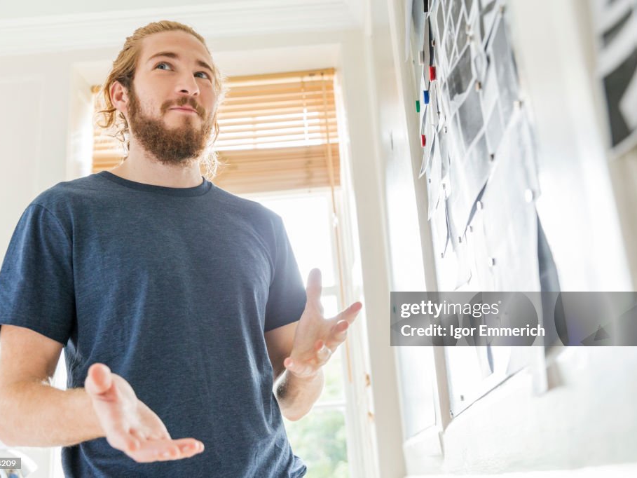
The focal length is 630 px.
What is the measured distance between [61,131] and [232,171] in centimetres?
64

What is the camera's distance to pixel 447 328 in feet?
3.32

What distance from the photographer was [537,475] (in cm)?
62

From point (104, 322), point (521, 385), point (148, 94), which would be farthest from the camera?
point (148, 94)

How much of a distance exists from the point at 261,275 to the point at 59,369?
119cm

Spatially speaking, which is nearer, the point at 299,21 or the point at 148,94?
the point at 148,94

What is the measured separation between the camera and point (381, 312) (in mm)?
2089

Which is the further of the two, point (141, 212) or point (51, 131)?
point (51, 131)

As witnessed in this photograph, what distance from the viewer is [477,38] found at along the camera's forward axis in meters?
0.72

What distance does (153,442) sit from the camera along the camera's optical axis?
0.69 m

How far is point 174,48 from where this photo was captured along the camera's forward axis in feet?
4.61

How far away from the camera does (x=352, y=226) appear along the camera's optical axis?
233cm

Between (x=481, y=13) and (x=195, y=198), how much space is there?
73 cm

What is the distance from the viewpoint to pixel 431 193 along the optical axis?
1.09 metres

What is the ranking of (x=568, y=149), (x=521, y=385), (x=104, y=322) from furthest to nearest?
(x=104, y=322)
(x=521, y=385)
(x=568, y=149)

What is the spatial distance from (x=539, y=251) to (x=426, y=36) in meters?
0.59

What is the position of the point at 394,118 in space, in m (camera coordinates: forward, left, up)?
(1.65, -0.20, 0.32)

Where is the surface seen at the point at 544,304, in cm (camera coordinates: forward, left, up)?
(57, -21, -6)

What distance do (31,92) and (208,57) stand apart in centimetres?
125

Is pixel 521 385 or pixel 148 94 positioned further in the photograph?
pixel 148 94

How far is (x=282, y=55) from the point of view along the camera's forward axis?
7.99 ft

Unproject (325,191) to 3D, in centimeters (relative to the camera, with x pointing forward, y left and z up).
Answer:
(251, -3, 19)

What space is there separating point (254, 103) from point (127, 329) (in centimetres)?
164
